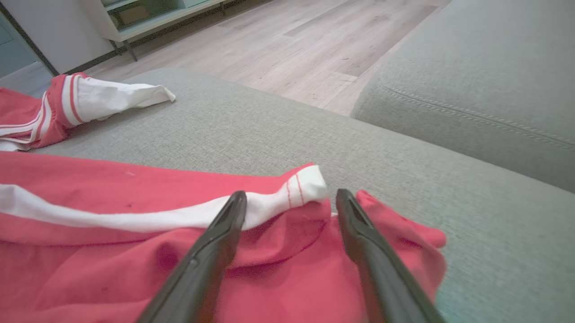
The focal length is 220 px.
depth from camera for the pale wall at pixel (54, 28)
1355 mm
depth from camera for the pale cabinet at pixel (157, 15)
1603 mm
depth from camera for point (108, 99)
255 mm
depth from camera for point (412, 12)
1451 mm
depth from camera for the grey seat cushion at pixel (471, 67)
296 mm
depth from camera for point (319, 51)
1235 mm
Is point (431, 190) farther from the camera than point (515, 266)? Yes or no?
yes
